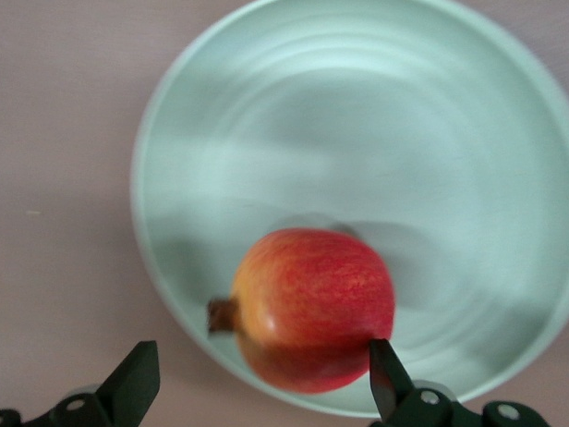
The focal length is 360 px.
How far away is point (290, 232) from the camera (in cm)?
17.2

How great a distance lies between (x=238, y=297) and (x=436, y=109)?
0.126 m

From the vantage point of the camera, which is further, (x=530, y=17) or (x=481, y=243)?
(x=481, y=243)

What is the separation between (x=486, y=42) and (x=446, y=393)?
169 mm

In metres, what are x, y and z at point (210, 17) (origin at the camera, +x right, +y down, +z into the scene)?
(-0.040, -0.106, 0.192)

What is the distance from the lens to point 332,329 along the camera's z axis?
0.473ft

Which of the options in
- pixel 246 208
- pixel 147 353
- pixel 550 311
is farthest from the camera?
pixel 246 208

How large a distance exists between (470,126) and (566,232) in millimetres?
62

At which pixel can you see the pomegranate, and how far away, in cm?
[308,306], 14.5 cm

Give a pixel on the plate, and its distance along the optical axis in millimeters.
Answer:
[360, 113], 177 millimeters

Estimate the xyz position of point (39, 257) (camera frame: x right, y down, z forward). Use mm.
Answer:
(-207, 37, 300)

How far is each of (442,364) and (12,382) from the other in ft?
1.405

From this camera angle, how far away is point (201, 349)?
0.882ft

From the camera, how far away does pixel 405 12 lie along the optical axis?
14.8cm

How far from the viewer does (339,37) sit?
0.541 feet

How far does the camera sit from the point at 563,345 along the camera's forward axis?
18.2 centimetres

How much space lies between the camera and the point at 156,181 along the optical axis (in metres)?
0.216

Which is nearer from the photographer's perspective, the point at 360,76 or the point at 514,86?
the point at 514,86

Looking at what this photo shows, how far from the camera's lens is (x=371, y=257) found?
0.163 meters
